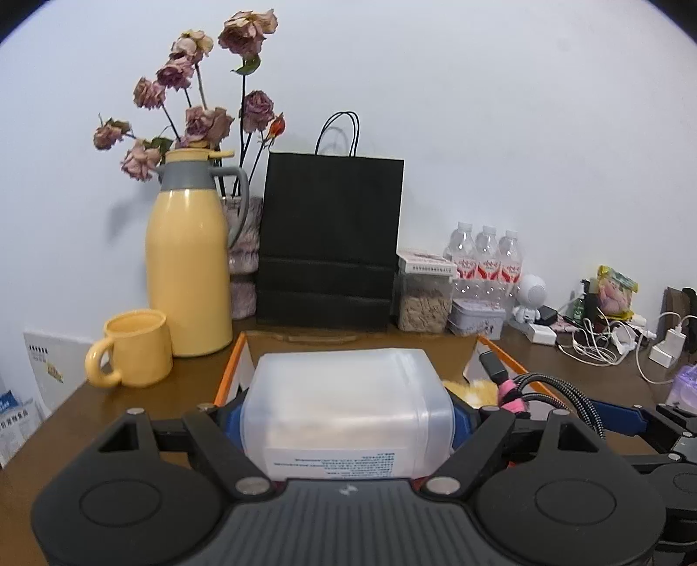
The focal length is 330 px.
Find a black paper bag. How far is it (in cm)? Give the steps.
Location: (330, 220)
Endpoints: (321, 327), (335, 156)
Apparent size = √((335 − 321)² + (327 − 156)²) = 172 px
True size ≈ 32.3 cm
Depth = focal length × true size ÷ apparent size = 330 × 32.3 ÷ 172 = 62.0 cm
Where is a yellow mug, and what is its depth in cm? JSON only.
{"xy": [136, 341], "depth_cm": 34.3}
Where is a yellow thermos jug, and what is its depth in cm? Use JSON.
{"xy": [187, 238], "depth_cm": 40.8}
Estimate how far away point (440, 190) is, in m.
0.657
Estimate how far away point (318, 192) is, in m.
0.555
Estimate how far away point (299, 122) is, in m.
0.598
